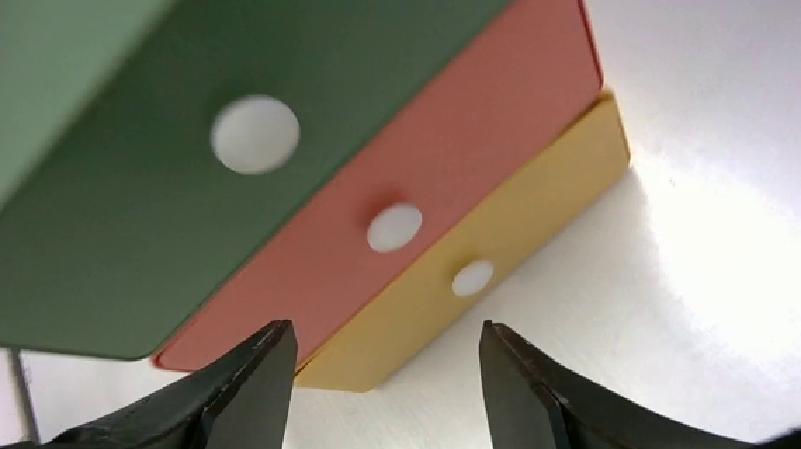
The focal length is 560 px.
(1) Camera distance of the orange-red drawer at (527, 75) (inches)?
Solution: 7.2 inches
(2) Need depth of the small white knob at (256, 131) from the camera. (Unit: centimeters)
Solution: 14.0 centimeters
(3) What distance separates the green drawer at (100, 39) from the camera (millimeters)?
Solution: 130 millimeters
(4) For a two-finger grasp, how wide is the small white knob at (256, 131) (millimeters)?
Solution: 22 millimeters
